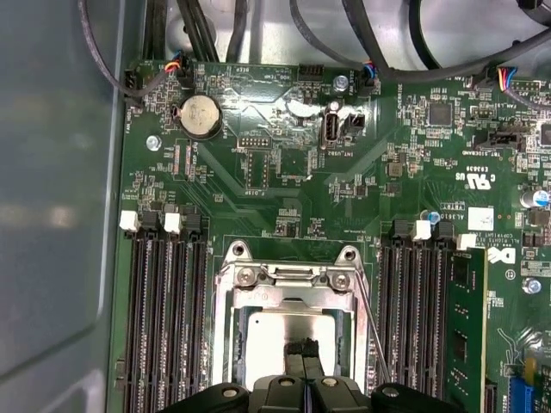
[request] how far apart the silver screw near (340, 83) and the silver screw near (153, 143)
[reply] 10.0 cm
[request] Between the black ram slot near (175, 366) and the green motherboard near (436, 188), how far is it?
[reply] 15.9 cm
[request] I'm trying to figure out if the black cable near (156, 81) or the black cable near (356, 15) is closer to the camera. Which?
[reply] the black cable near (356, 15)
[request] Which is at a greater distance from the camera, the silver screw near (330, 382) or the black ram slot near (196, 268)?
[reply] the black ram slot
